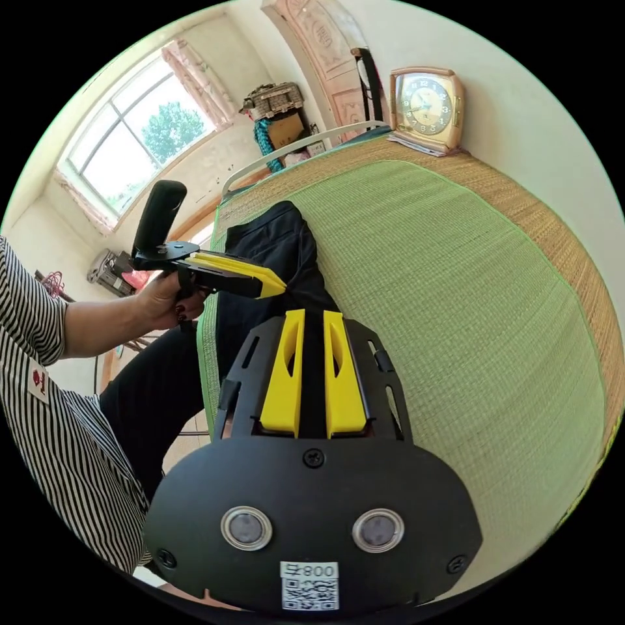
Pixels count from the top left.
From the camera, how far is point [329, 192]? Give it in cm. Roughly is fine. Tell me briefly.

Relative to the camera, point [329, 192] sits at a depth of 45 cm.

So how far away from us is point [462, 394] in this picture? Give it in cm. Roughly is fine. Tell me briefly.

Point [462, 394] is at a depth of 17 cm.

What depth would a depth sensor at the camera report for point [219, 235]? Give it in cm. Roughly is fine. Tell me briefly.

The distance between the lens and point [219, 235] is 52 cm.

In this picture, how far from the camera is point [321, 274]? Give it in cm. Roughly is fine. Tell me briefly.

The camera sees point [321, 274] at a depth of 29 cm.

